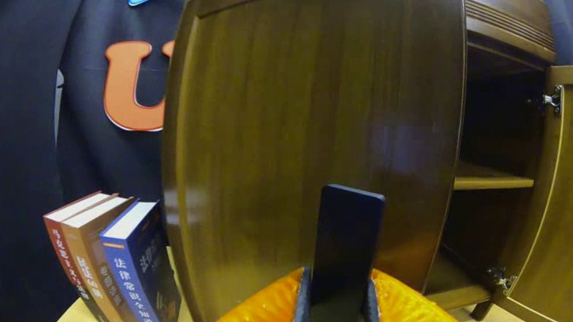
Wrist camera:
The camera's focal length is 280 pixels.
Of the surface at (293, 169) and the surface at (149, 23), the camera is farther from the surface at (149, 23).
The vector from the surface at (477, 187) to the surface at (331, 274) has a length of 28.8 centimetres.
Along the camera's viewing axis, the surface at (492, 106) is 41.1 centimetres out.
